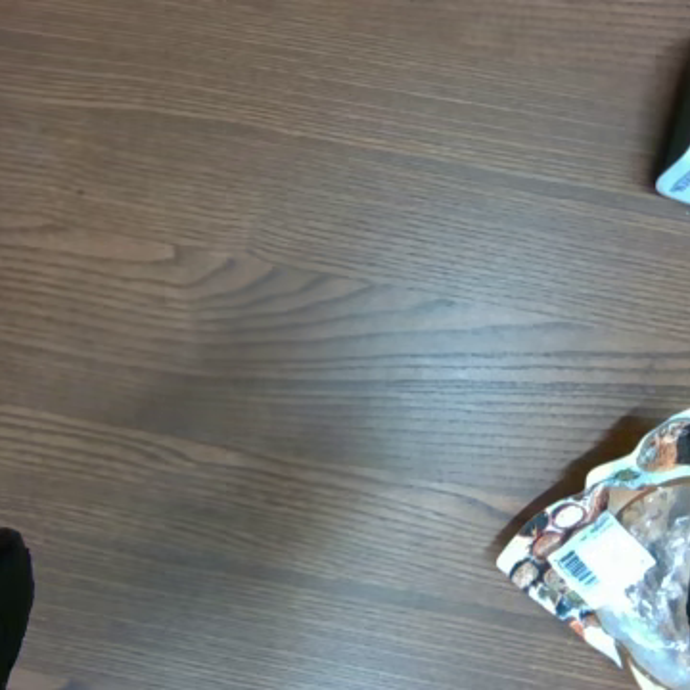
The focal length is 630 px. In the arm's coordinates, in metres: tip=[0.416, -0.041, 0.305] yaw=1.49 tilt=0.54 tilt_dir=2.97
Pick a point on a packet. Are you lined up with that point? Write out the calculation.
Packet: pixel (598, 556)
Going straight down, the gripper lands at: (325, 438)
Offset right in the image ≈ 0.165 m
Offset up in the image ≈ -0.069 m
Image right, in the arm's axes = (cos(yaw), sin(yaw)) = (cos(1.49), sin(1.49)) = (0.081, 0.997)
Image up, in the arm's axes = (-sin(yaw), cos(yaw)) = (-0.997, 0.081)
Move = offset right * image right + offset up * image up = 0.165 * (0.081, 0.997) + (-0.069) * (-0.997, 0.081) = (0.082, 0.159) m
New position = tip + move = (0.416, -0.041) + (0.082, 0.159) = (0.498, 0.118) m
Distance to move = sqrt(0.082^2 + 0.159^2) = 0.179 m
Lined up (within 0.02 m)? 0.179 >= 0.02, so no
